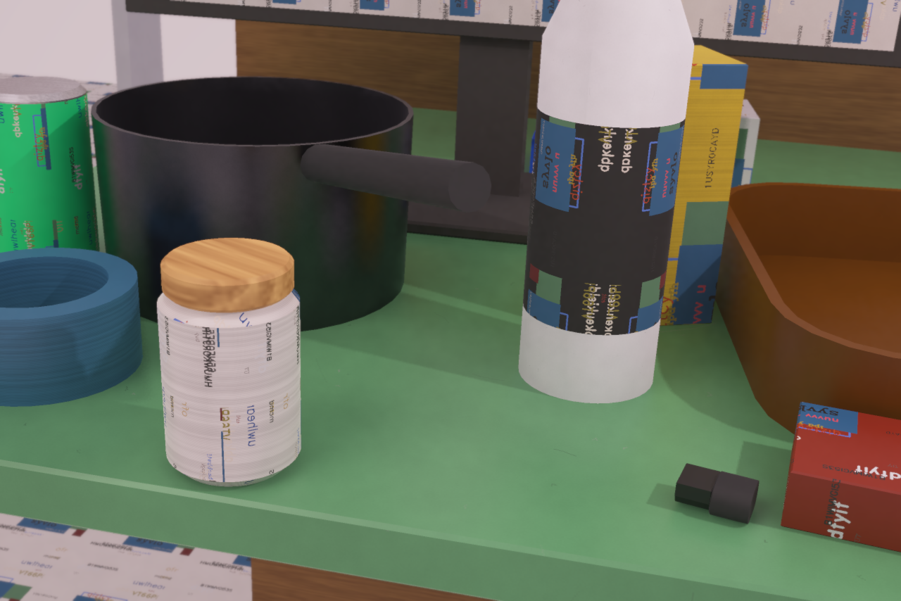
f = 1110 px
**Question:** How far off is the pot at x=272, y=182 from whoever took this picture? No need to be exact. Say it as you would aloud.
**Answer:** sixty-two centimetres

**Question:** What is the distance between the camera and the surface at x=74, y=522? No need to be exact. Say it as you would aloud.
**Answer:** fifty-two centimetres

**Question:** What's the distance from my viewpoint to the plug at x=717, y=492? No need to be exact. Say it as you would aloud.
**Answer:** forty-nine centimetres

